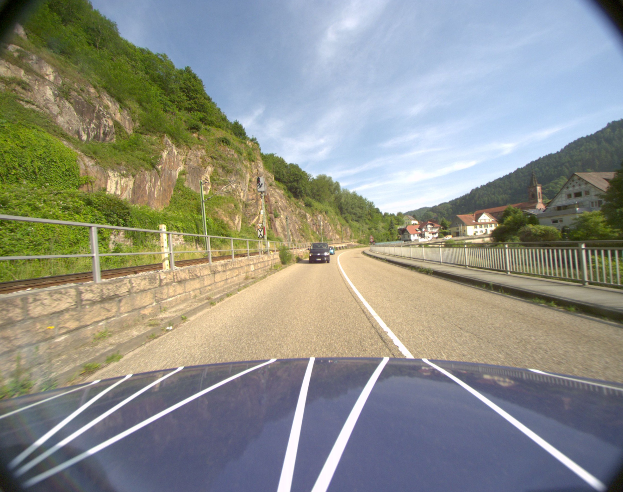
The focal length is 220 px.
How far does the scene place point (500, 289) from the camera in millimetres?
6883

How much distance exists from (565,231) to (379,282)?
190ft

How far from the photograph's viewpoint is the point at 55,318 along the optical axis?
10.2 feet

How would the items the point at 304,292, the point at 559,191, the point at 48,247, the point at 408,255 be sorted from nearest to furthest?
the point at 304,292 → the point at 48,247 → the point at 408,255 → the point at 559,191

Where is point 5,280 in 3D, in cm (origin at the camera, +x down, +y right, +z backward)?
(110, -1044, -744)

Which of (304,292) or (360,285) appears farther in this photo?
(360,285)

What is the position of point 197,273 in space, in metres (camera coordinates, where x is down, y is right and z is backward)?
(0.77, -3.54, -6.74)

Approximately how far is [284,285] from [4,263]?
10.3 m

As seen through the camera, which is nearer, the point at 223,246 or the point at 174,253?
the point at 174,253

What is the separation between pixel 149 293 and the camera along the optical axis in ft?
15.9

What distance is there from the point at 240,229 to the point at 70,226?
1004 inches

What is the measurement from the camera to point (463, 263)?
1093 cm

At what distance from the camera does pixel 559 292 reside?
19.5 feet

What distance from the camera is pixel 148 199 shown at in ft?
82.2

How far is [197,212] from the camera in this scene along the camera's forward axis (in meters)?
25.0

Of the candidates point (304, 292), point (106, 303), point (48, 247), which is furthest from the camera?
point (48, 247)

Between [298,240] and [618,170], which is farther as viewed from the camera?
[298,240]

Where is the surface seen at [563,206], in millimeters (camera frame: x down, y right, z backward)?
(-9524, 56410, -49288)

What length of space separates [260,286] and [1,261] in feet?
32.1

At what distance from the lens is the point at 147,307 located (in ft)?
15.4

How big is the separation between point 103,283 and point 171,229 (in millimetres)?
12483

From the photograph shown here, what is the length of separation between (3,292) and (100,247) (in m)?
7.95

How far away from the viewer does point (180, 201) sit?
3087 centimetres
